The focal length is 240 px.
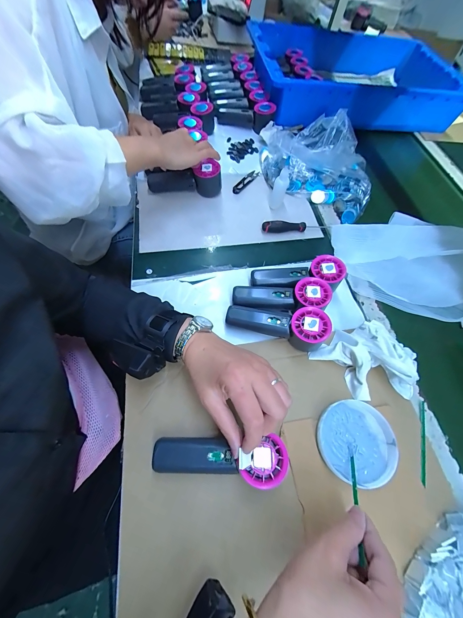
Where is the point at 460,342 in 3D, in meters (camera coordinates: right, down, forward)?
(0.424, 0.062, 0.441)

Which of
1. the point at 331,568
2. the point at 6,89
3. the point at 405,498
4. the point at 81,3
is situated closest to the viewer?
the point at 331,568

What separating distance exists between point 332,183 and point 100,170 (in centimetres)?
48.4

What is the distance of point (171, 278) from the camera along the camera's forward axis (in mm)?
430

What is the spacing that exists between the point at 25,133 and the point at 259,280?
35.0 cm

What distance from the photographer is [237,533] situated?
27.9cm

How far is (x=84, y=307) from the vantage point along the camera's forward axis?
34.2cm

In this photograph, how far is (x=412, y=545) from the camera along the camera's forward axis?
281 millimetres

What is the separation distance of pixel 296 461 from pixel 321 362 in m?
0.15

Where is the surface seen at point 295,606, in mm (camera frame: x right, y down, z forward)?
(47, 217, 173)

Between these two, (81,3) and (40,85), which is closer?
(40,85)

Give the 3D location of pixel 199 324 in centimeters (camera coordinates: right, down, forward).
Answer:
(-4.1, 1.9, 30.5)

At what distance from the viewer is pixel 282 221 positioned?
48.7 centimetres

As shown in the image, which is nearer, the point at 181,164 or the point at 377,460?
the point at 377,460

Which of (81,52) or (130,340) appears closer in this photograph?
(130,340)

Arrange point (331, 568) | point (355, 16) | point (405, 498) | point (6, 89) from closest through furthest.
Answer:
point (331, 568) → point (6, 89) → point (405, 498) → point (355, 16)

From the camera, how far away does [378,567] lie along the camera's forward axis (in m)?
0.20

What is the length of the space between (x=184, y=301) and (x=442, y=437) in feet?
1.46

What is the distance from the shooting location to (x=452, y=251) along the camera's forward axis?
0.44 metres

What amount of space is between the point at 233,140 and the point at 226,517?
78.9cm

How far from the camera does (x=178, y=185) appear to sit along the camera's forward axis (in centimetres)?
52.1

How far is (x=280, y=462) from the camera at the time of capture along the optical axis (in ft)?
0.89

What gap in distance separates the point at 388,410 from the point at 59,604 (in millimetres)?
1120
